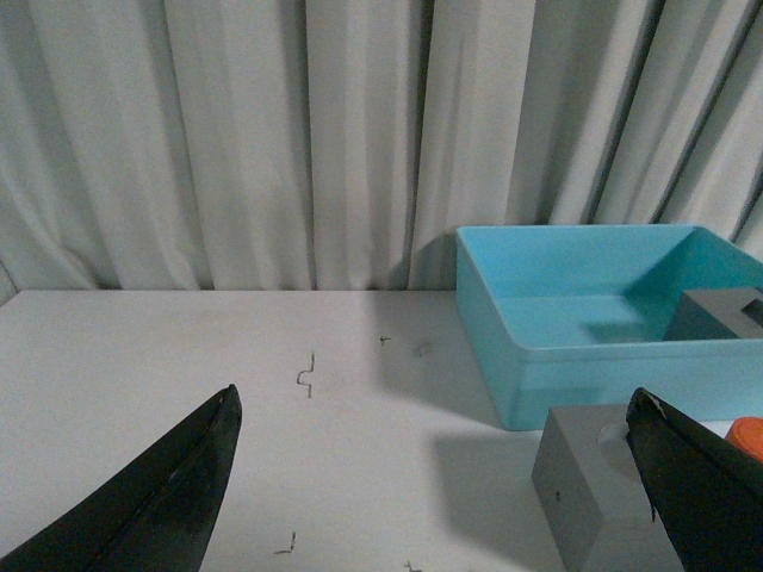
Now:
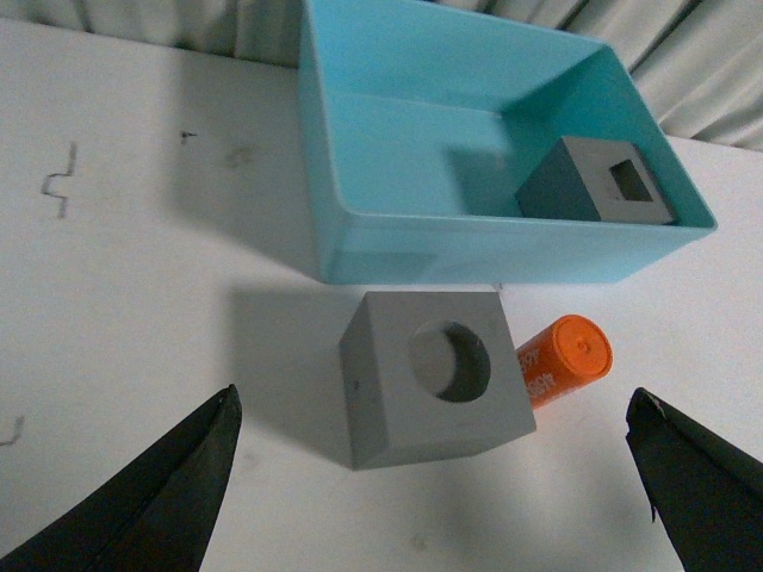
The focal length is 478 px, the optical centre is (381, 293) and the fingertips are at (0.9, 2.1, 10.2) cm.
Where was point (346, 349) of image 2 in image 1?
[538, 475]
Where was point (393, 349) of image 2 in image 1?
[585, 445]
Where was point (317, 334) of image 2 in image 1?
[510, 469]
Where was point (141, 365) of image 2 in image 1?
[373, 493]
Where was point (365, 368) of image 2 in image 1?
[563, 471]
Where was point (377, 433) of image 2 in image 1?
[588, 515]
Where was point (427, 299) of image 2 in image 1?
[604, 410]
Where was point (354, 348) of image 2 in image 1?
[547, 465]
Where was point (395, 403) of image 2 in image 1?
[598, 484]
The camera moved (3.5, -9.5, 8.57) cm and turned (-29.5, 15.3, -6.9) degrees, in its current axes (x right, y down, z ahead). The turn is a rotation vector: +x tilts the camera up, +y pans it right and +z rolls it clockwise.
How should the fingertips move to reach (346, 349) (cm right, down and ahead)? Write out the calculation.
In image 1: (538, 475)
Lens distortion: small
Without the rotation = (538, 475) rotated by (29.5, -15.3, 6.9) degrees = (392, 225)
Shift in y = 225 - 349 = -124 px
Pixels from centre = 225 - 293 = -68 px
Depth = (focal length * move down - pixels from centre * move ahead) / shift = (478 * (-9.5) - (-68) * 8.57) / (-124) = (-4541 - (-582.76)) / (-124) = -3958.24 / (-124) = 31.9 cm
Right of the camera = (x - centre x) * depth / focal length = (346 - 381) * 31.9 / 478 = -2.3 cm
Down from the camera = (y - centre y) * depth / focal length = (349 - 293) * 31.9 / 478 = 3.7 cm
Offset = (right, down, depth) - fingertips = (-2.3, 3.7, 31.9) - (0.9, 2.1, 10.2) = (-3.2, 1.6, 21.7) cm
Between the fingers? no
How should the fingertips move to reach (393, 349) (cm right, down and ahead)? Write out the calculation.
In image 1: (585, 445)
Lens distortion: small
Without the rotation = (585, 445) rotated by (29.5, -15.3, 6.9) degrees = (437, 204)
Shift in y = 204 - 349 = -145 px
Pixels from centre = 204 - 293 = -89 px
Depth = (focal length * move down - pixels from centre * move ahead) / shift = (478 * (-9.5) - (-89) * 8.57) / (-145) = (-4541 - (-762.73)) / (-145) = -3778.27 / (-145) = 26.1 cm
Right of the camera = (x - centre x) * depth / focal length = (393 - 381) * 26.1 / 478 = 0.7 cm
Down from the camera = (y - centre y) * depth / focal length = (349 - 293) * 26.1 / 478 = 3.1 cm
Offset = (right, down, depth) - fingertips = (0.7, 3.1, 26.1) - (0.9, 2.1, 10.2) = (-0.2, 1.0, 15.9) cm
Between the fingers? no
